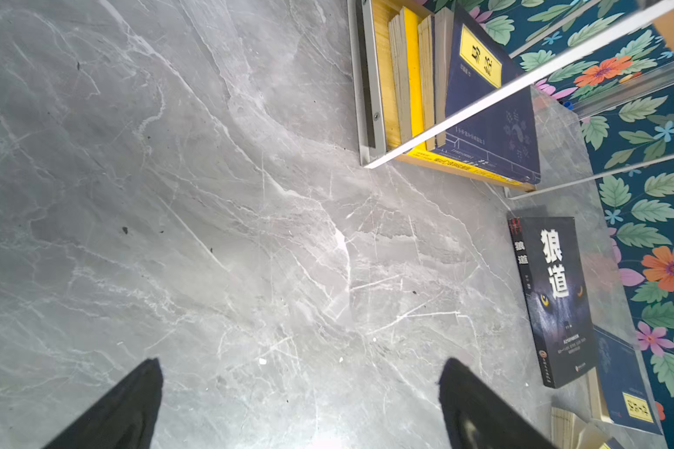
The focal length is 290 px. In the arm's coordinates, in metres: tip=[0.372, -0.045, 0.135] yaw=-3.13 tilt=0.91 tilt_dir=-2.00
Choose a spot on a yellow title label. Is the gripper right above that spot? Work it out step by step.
Yellow title label: at (474, 52)
Going straight down, the gripper lands at: (210, 348)
Gap right in the picture ~ 0.217 m
Gap up in the picture ~ 0.258 m
Picture right, in the arm's axes = (cos(yaw), sin(yaw)) = (cos(-3.13), sin(-3.13)) = (-1.000, -0.012)
Picture up, in the arm's axes = (-sin(yaw), cos(yaw)) = (0.012, -1.000)
Move = gap right * picture right + gap up * picture up = 0.217 * (-1.000, -0.012) + 0.258 * (0.012, -1.000) = (-0.214, -0.261) m
Target = tip + move = (0.372, -0.045) + (-0.214, -0.261) = (0.158, -0.306) m
Length of the move = sqrt((-0.214)**2 + (-0.261)**2) = 0.338 m
Lined up (within 0.02 m)? 0.338 >= 0.02, so no
